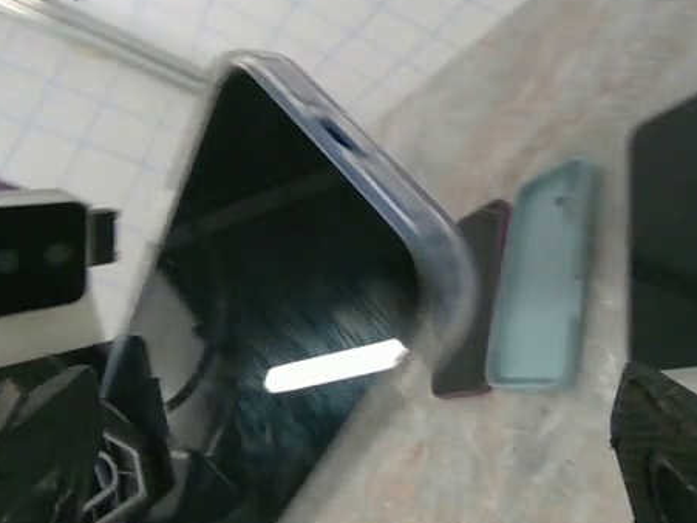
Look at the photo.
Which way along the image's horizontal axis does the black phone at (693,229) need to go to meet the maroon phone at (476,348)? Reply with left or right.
left
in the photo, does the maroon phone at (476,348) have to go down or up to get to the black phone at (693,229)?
up
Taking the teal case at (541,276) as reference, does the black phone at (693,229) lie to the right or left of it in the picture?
right
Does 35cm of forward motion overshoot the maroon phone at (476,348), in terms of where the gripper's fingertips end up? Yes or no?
yes
